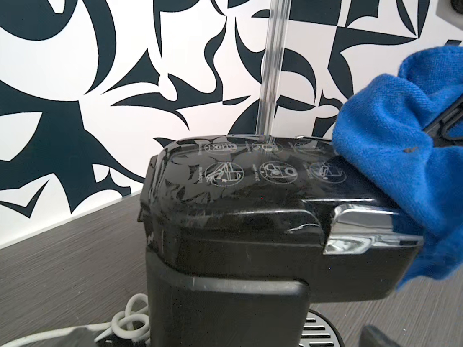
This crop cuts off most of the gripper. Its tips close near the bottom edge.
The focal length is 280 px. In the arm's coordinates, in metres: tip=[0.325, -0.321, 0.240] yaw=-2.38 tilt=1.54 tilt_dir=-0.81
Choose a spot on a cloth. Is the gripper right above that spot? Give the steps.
Cloth: at (419, 161)
Where the gripper would land: below the image
Gap right in the image ≈ 0.106 m
Gap up in the image ≈ 0.081 m
Image right, in the arm's axes = (cos(yaw), sin(yaw)) = (cos(-2.38), sin(-2.38)) = (-0.724, -0.690)
Image up, in the arm's axes = (-sin(yaw), cos(yaw)) = (0.690, -0.724)
Move = gap right · image right + gap up · image up = 0.106 · (-0.724, -0.690) + 0.081 · (0.690, -0.724) = (-0.021, -0.132) m
Target = tip + move = (0.325, -0.321) + (-0.021, -0.132) = (0.304, -0.453) m
Length of the move = √((-0.021)² + (-0.132)²) = 0.134 m
Lined up (within 0.02 m)? 0.134 ≥ 0.02, so no
